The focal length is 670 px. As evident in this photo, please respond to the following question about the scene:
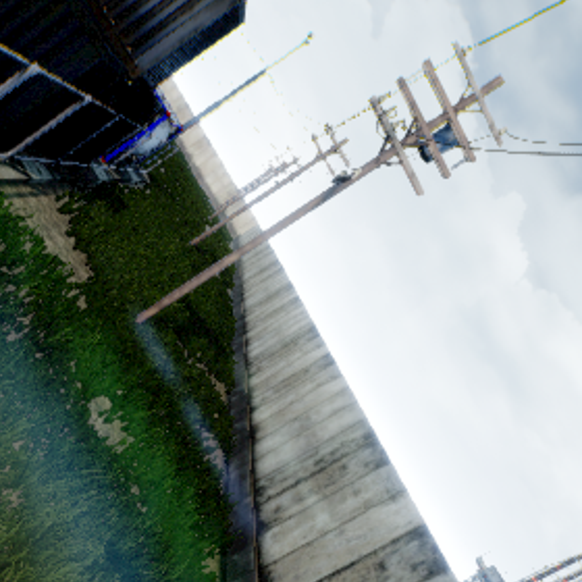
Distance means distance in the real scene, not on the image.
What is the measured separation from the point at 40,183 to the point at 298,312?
1366cm

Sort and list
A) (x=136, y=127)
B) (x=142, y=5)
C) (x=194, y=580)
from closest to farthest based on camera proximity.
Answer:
(x=194, y=580)
(x=142, y=5)
(x=136, y=127)

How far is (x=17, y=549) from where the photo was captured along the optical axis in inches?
241

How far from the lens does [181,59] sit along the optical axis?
17.5m

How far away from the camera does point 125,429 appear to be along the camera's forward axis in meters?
11.3

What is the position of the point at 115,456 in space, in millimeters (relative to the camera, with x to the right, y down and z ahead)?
(-2836, 2663, 10216)

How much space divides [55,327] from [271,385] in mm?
10613

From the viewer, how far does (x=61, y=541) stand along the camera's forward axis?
6411 mm

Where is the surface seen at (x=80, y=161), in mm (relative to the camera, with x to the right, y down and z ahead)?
(-6585, -3783, 21520)

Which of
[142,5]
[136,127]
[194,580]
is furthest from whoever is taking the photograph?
[136,127]

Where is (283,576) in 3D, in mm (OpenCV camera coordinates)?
(-120, 4791, 10426)

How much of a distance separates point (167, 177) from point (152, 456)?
38.4 meters

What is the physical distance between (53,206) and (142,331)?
3.58 metres

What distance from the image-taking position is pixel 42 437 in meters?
8.21

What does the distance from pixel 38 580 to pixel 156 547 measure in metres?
3.21

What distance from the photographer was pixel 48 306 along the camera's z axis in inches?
444

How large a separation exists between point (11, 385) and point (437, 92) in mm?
11617

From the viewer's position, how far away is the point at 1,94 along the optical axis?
10.3 m

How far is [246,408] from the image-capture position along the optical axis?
20.0 m

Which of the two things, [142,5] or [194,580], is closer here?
[194,580]

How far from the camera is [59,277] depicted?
40.0 ft

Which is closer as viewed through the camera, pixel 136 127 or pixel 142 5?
pixel 142 5
